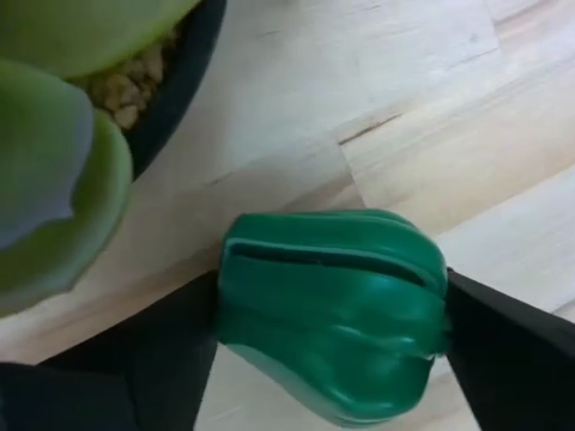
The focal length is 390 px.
Kindly provide the distance between the spot at pixel (532, 335) and the dark green toy pepper at (333, 313). In m, please. Just the number.
Answer: 0.035
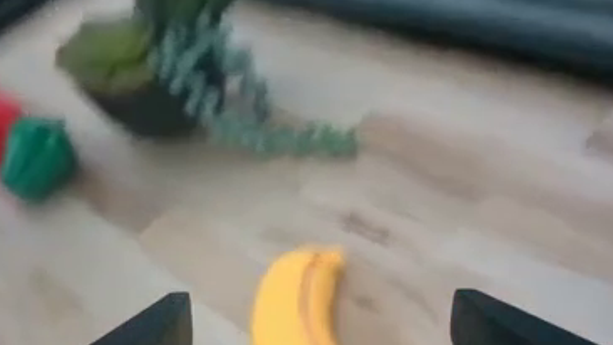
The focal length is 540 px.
Kindly provide the distance between the spot at pixel (409, 17) and the spot at pixel (233, 183). In m, please. Just the number.
Answer: 0.166
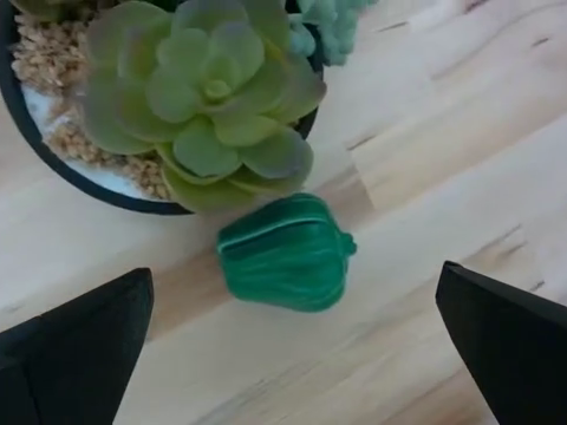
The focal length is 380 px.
Kindly provide the distance between the dark green vegetable at (286, 250) and the potted plant at (196, 108). In m, please. Just the number.
Answer: 0.071
